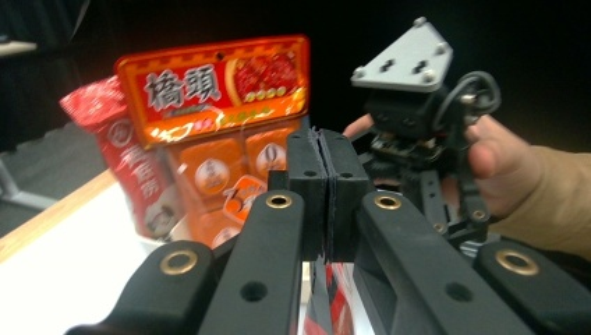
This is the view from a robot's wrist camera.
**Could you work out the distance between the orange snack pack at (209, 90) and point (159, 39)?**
approximately 104 centimeters

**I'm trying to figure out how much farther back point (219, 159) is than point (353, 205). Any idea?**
approximately 23 centimeters

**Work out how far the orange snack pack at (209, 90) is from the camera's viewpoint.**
approximately 30 centimeters

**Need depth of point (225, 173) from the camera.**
approximately 32 centimeters

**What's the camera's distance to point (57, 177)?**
approximately 166 centimeters

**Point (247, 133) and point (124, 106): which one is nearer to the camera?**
point (124, 106)

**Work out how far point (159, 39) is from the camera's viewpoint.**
approximately 115 centimeters

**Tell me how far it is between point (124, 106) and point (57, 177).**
approximately 182 centimeters

